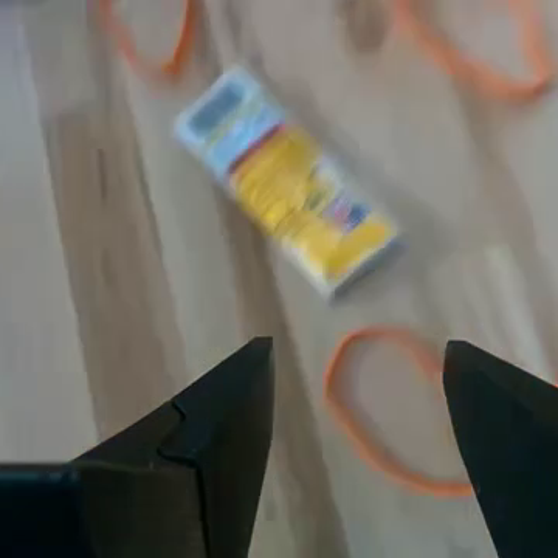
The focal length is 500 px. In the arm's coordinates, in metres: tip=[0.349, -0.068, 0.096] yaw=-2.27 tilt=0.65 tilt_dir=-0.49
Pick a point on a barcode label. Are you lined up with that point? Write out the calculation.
Barcode label: at (225, 99)
Where the gripper would land if lowered vertically: (376, 396)
Gap right in the image ≈ -0.054 m
Gap up in the image ≈ 0.115 m
Image right, in the arm's axes = (cos(yaw), sin(yaw)) = (cos(-2.27), sin(-2.27)) = (-0.644, -0.765)
Image up, in the arm's axes = (-sin(yaw), cos(yaw)) = (0.765, -0.644)
Move = gap right * image right + gap up * image up = -0.054 * (-0.644, -0.765) + 0.115 * (0.765, -0.644) = (0.123, -0.033) m
Goal = tip + move = (0.349, -0.068) + (0.123, -0.033) = (0.472, -0.101) m
Length of the move = sqrt(0.123^2 + (-0.033)^2) = 0.127 m
Lined up (within 0.02 m)? 0.127 >= 0.02, so no
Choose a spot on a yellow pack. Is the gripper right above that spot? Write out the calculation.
Yellow pack: at (284, 180)
Where the gripper would land if lowered vertically: (376, 396)
Gap right in the image ≈ -0.031 m
Gap up in the image ≈ 0.080 m
Image right, in the arm's axes = (cos(yaw), sin(yaw)) = (cos(-2.27), sin(-2.27)) = (-0.644, -0.765)
Image up, in the arm's axes = (-sin(yaw), cos(yaw)) = (0.765, -0.644)
Move = gap right * image right + gap up * image up = -0.031 * (-0.644, -0.765) + 0.080 * (0.765, -0.644) = (0.081, -0.028) m
Goal = tip + move = (0.349, -0.068) + (0.081, -0.028) = (0.430, -0.096) m
Length of the move = sqrt(0.081^2 + (-0.028)^2) = 0.086 m
Lined up (within 0.02 m)? 0.086 >= 0.02, so no
